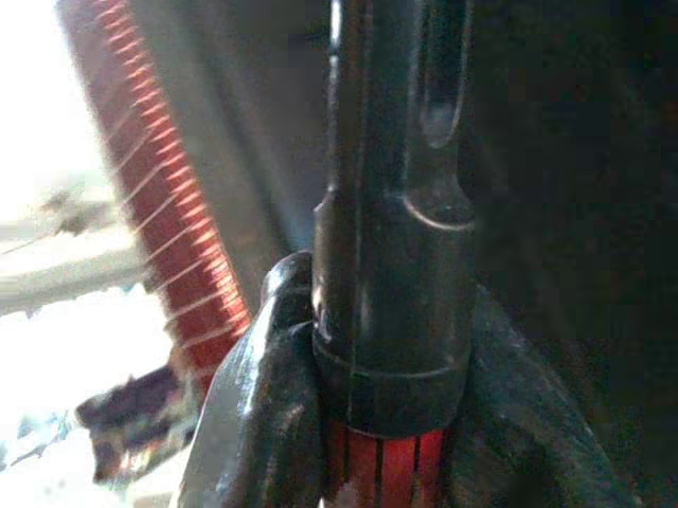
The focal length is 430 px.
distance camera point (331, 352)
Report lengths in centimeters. Maybe 6.1 centimetres.
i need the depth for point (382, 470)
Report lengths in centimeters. The depth is 6.3 centimetres.
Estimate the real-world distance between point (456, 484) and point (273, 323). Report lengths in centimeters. ~3.5 centimetres
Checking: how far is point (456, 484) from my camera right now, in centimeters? It's about 6.0 centimetres away.
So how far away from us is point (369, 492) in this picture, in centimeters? Around 6.5 centimetres.
